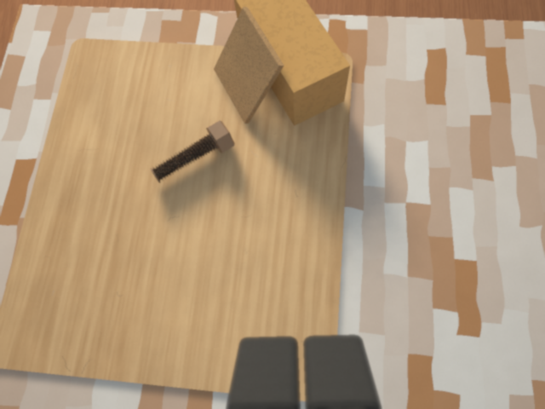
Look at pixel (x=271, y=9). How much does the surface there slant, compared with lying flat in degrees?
0
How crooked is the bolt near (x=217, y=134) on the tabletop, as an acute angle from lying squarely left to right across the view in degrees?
33
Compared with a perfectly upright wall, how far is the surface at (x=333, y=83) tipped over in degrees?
0
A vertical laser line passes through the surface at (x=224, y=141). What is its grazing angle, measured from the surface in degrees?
30
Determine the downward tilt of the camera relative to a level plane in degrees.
71
